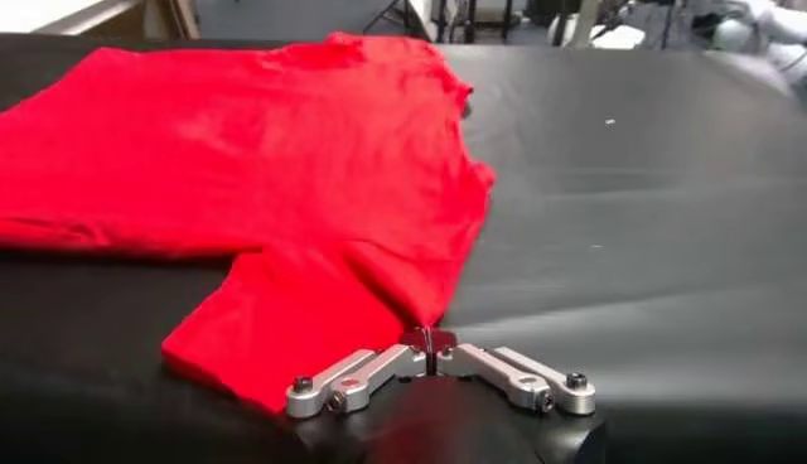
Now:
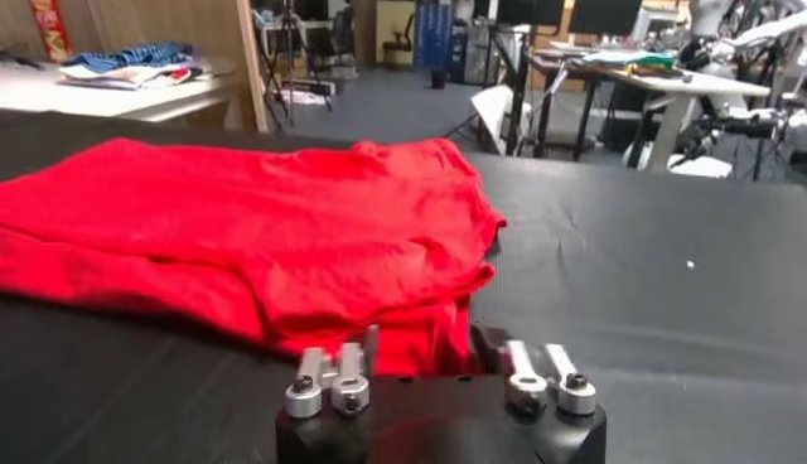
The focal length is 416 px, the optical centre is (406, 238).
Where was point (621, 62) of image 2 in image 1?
out of view
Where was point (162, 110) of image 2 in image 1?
[81, 20]
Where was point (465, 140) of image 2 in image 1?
[394, 26]
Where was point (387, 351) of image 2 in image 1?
[418, 199]
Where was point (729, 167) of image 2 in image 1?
[642, 34]
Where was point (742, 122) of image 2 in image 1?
out of view
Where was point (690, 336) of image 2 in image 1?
[608, 169]
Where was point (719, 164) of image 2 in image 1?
[634, 32]
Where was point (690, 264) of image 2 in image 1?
[611, 121]
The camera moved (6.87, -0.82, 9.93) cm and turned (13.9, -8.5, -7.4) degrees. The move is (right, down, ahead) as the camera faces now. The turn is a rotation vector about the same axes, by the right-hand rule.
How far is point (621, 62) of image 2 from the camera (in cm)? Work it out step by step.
Same point in image 1: out of view, so can't triangulate
Depth by eye ~ 153.4 cm
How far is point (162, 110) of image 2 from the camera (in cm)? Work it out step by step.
Same point in image 1: (81, 20)
Lens distortion: small
Corrected for the turn = (81, 20) rotated by (-13.9, 8.5, 7.4) degrees = (213, 120)
Parallax in x = 213 - 162 = 51 px
Pixels from centre = 213 - 406 = -193 px
Depth = (focal length * move right - pixels from centre * move ahead) / parallax = (416 * 6.87 - (-193) * 9.93) / 51 = (2857.92 - (-1916.49)) / 51 = 4774.41 / 51 = 93.6 cm
